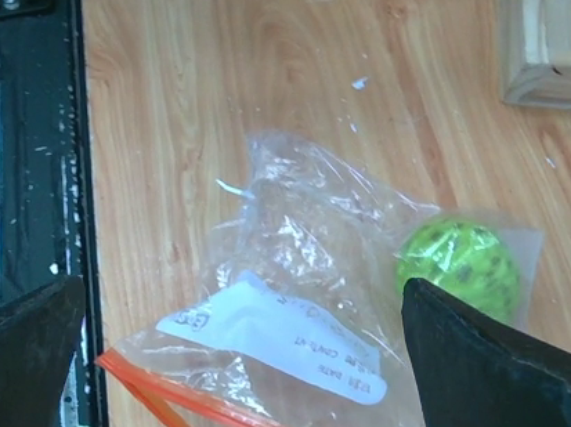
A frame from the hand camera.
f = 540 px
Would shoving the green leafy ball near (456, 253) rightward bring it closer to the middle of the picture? no
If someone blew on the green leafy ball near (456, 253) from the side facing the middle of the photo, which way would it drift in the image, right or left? right
